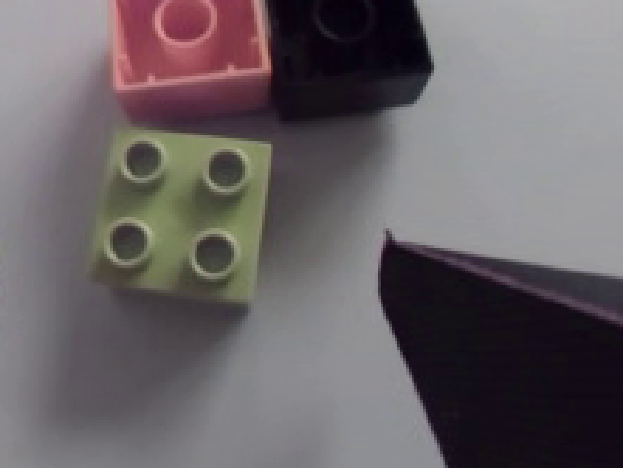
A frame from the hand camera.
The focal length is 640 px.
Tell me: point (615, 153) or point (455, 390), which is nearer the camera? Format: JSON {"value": "point (455, 390)"}
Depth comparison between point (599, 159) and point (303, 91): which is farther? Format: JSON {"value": "point (599, 159)"}
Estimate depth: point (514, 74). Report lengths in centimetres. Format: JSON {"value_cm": 15.1}
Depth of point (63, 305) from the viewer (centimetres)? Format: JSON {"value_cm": 13.3}
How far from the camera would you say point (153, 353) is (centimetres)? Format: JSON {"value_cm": 13.3}
